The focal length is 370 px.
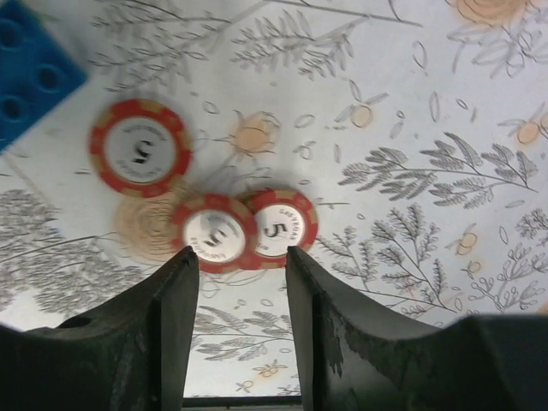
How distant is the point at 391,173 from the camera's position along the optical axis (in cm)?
17.9

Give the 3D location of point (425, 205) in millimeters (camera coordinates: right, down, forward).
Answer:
(75, 0, 191)

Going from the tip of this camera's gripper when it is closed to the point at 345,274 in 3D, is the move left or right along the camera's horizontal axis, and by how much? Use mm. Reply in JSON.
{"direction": "right", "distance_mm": 50}

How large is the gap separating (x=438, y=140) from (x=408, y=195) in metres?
0.029

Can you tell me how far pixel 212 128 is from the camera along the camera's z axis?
14.9cm

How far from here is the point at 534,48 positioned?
6.75 inches

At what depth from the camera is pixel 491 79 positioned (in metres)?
0.172

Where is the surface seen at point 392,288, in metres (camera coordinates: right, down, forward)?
(0.065, 0.045, 0.208)

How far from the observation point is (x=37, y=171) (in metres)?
0.137

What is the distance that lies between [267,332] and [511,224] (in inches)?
5.72

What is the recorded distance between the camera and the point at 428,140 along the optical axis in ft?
0.580

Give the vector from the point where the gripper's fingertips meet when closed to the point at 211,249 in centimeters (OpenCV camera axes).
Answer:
(-1.5, -0.1, 1.3)

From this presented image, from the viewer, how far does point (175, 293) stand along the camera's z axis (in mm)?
97

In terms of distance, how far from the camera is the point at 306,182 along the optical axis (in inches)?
6.67

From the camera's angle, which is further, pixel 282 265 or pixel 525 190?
pixel 525 190

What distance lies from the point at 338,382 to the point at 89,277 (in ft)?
0.436

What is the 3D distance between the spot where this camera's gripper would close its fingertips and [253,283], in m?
0.041

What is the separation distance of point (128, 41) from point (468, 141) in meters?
0.156

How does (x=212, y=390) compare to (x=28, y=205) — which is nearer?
(x=28, y=205)

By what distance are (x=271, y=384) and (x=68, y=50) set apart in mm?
197

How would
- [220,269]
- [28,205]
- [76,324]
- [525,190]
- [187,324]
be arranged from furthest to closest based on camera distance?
[525,190] > [220,269] > [28,205] > [187,324] > [76,324]

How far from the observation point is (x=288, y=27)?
14.1cm

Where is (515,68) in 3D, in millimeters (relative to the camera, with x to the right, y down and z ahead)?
(107, -61, 173)

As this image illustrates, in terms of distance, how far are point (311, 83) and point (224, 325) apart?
125 mm

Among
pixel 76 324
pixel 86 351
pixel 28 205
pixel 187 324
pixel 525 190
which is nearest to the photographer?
pixel 86 351

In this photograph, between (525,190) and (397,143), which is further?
(525,190)

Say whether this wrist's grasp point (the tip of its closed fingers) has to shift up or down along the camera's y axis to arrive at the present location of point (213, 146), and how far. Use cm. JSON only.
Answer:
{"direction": "up", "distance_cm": 4.4}
